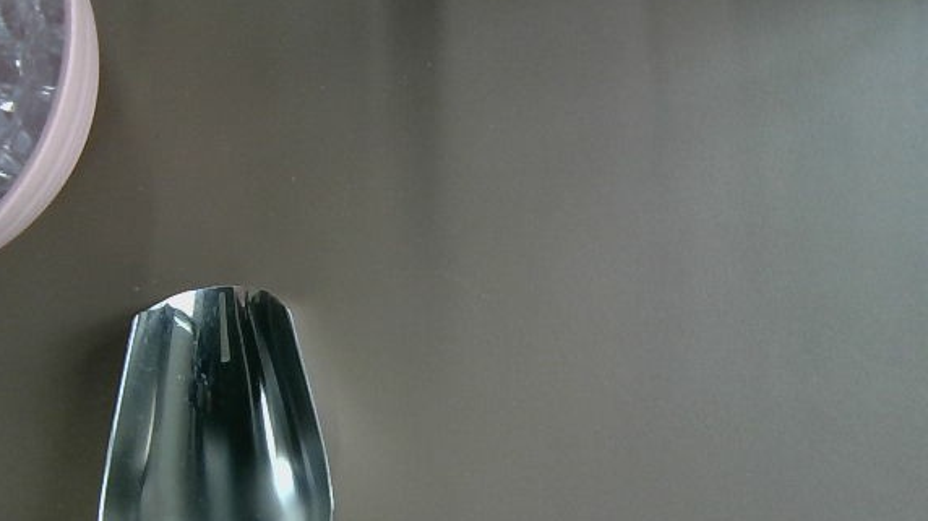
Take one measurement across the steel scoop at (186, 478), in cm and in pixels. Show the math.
Physical span ~ 9.6 cm
Edge pixels: (105, 466), (331, 501)
Apparent span = sqrt((331 - 105)**2 + (501 - 466)**2) = 229 px
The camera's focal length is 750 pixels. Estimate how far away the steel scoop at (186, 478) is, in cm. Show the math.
Depth = focal length * physical span / apparent span = 750 * 9.6 / 229 = 31.4 cm
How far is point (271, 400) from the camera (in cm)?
32.6
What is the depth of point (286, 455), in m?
0.32
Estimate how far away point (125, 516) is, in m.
0.31
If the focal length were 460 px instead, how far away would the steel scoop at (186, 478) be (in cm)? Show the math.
Depth = focal length * physical span / apparent span = 460 * 9.6 / 229 = 19.3 cm
